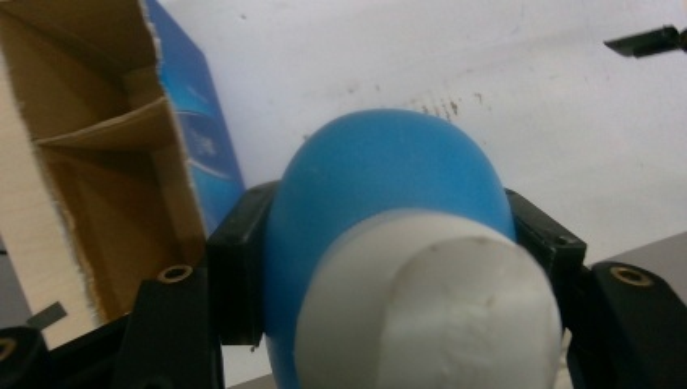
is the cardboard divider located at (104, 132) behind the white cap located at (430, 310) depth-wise Yes
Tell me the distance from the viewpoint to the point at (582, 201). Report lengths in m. The distance from the camera to the point at (582, 201) is 0.434 meters.
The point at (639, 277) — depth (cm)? Looking through the camera, the point at (639, 277) is about 7.1 centimeters away.
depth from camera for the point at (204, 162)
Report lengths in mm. The estimated depth of the point at (204, 162) from the camera is 288 millimeters.
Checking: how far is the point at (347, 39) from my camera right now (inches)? Along the camera's viewing axis, the point at (347, 39) is 16.1 inches out.
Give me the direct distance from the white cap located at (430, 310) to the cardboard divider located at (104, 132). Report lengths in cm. Taking depth into account, the white cap located at (430, 310) and the cardboard divider located at (104, 132) are 28.6 centimeters apart.
